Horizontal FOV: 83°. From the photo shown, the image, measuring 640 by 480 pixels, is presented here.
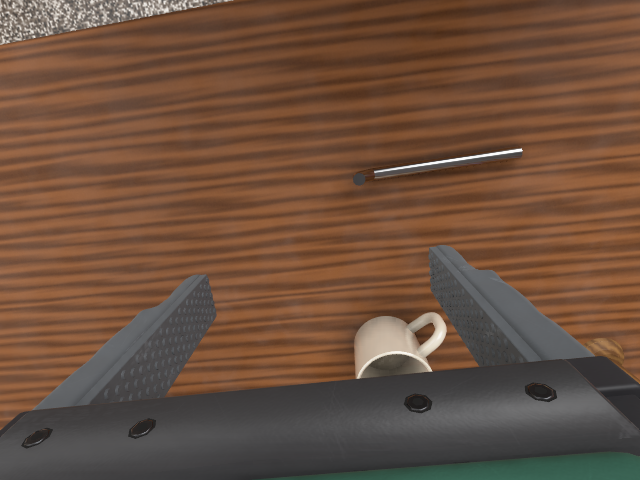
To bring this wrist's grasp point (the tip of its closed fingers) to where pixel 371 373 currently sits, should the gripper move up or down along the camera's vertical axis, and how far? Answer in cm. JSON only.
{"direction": "down", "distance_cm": 13.1}

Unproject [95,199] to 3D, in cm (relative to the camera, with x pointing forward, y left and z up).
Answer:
(39.2, 24.2, 4.4)

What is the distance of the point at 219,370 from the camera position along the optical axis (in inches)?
17.51

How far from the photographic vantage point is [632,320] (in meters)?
0.408

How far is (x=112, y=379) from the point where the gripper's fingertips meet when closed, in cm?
10.1

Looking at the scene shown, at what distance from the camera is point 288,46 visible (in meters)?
0.345

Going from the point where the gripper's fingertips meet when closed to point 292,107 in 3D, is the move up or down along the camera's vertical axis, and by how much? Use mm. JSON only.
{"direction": "up", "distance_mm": 153}

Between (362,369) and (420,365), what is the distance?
81 millimetres

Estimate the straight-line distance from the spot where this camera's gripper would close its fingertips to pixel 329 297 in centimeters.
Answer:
23.3

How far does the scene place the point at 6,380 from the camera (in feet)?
1.509

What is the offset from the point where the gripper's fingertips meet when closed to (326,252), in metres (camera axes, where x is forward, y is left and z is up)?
(0.214, -0.008, 0.008)

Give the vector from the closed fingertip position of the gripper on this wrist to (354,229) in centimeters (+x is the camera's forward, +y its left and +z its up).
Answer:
(20.6, -3.8, 3.3)

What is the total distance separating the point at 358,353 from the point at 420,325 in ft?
0.243

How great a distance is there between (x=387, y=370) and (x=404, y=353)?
0.326 ft

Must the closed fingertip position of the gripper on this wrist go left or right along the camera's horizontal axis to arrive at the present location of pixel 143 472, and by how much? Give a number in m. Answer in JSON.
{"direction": "left", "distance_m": 0.027}

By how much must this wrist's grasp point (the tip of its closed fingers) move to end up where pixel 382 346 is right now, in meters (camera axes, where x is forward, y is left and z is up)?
(0.169, -0.061, -0.082)

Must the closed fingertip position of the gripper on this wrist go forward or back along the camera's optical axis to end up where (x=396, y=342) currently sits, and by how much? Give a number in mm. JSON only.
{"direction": "forward", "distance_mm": 172}

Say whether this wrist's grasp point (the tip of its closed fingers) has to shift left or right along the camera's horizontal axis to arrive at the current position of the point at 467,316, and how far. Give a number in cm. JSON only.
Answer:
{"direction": "right", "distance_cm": 5.2}

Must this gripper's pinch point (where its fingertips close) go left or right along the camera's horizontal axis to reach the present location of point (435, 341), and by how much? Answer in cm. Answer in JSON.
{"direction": "right", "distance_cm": 11.1}

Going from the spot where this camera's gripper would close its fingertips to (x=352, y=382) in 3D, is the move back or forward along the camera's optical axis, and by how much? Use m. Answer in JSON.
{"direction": "back", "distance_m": 0.113}
